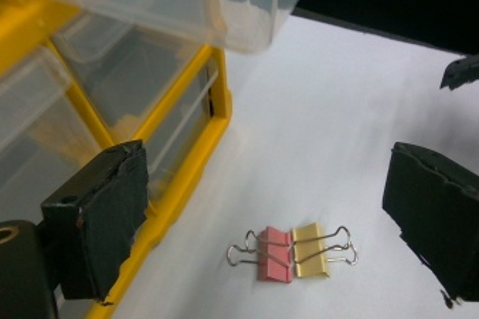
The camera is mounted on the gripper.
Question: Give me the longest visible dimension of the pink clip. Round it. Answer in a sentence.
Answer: The maximum extent of the pink clip is roughly 4 cm.

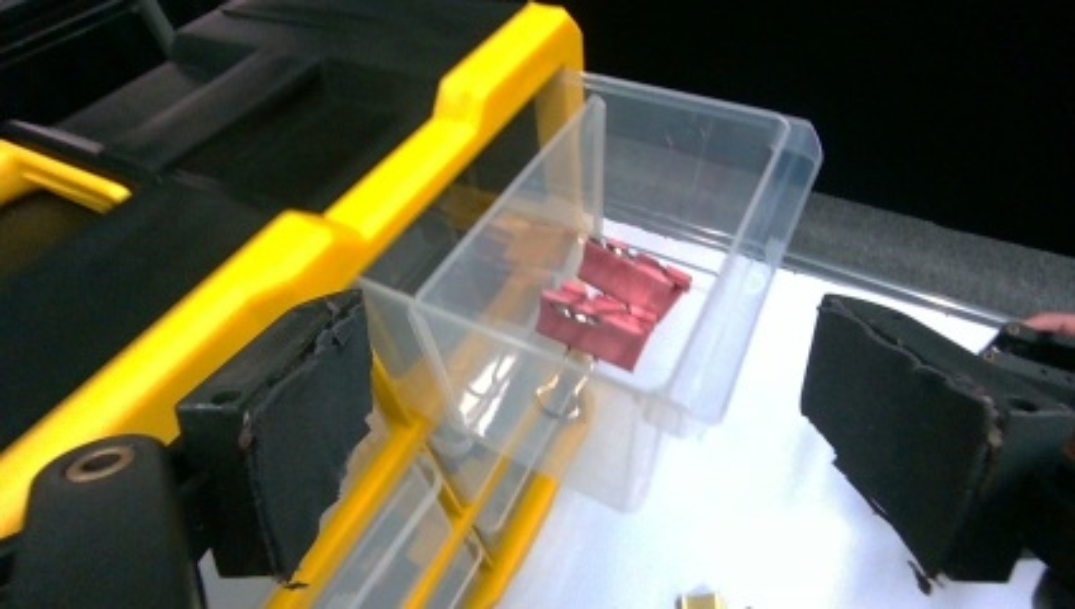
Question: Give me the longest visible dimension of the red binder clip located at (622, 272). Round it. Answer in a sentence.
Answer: The maximum extent of the red binder clip located at (622, 272) is roughly 4 cm.

